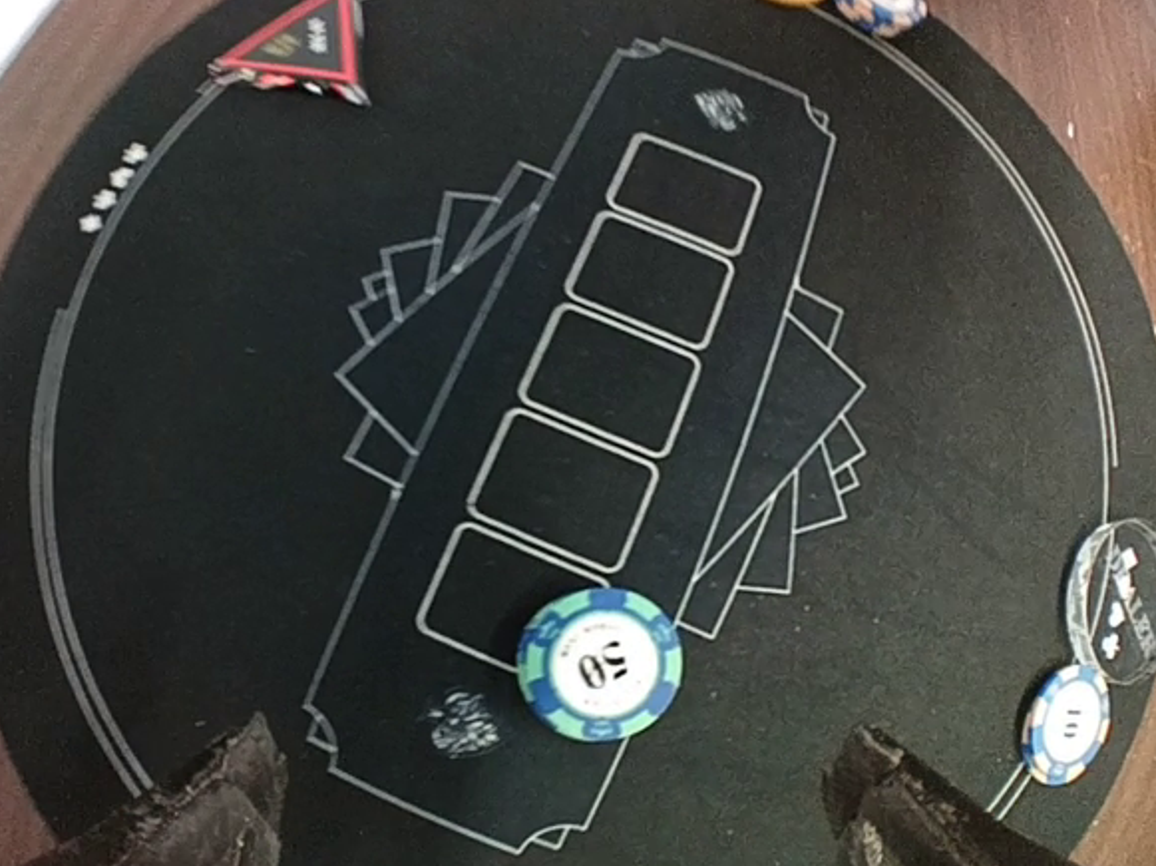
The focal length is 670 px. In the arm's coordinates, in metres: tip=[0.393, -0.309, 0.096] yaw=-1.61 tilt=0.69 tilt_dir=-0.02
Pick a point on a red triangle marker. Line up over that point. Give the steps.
Red triangle marker: at (311, 48)
Spot straight below the gripper: (557, 706)
Offset right in the image ≈ -0.093 m
Offset up in the image ≈ 0.218 m
Image right, in the arm's axes = (cos(yaw), sin(yaw)) = (cos(-1.61), sin(-1.61)) = (-0.039, -0.999)
Image up, in the arm's axes = (-sin(yaw), cos(yaw)) = (0.999, -0.039)
Move = offset right * image right + offset up * image up = -0.093 * (-0.039, -0.999) + 0.218 * (0.999, -0.039) = (0.221, 0.084) m
Target = tip + move = (0.393, -0.309) + (0.221, 0.084) = (0.614, -0.225) m
Length of the move = sqrt(0.221^2 + 0.084^2) = 0.236 m
Lined up to begin with (within 0.02 m)? 0.236 >= 0.02, so no
